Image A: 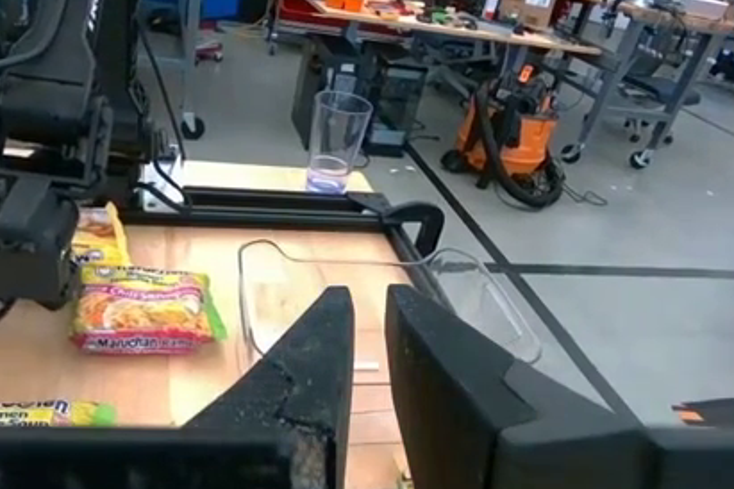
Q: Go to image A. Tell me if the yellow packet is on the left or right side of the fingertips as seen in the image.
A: left
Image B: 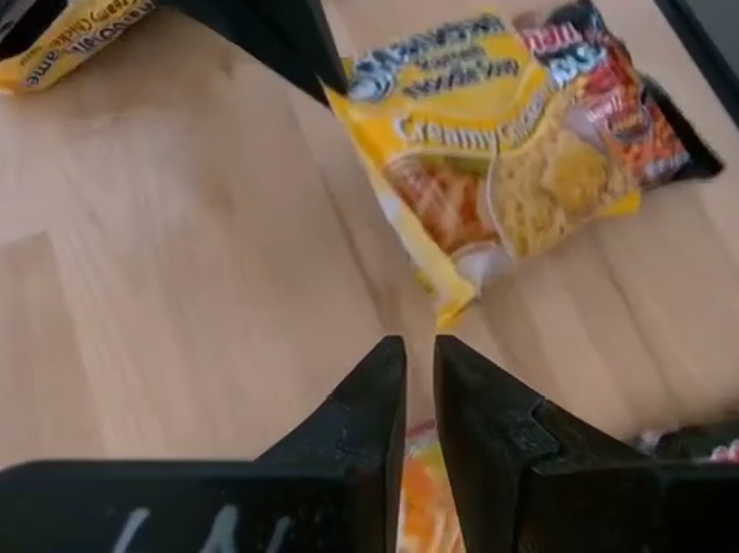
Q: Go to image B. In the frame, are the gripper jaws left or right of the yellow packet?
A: left
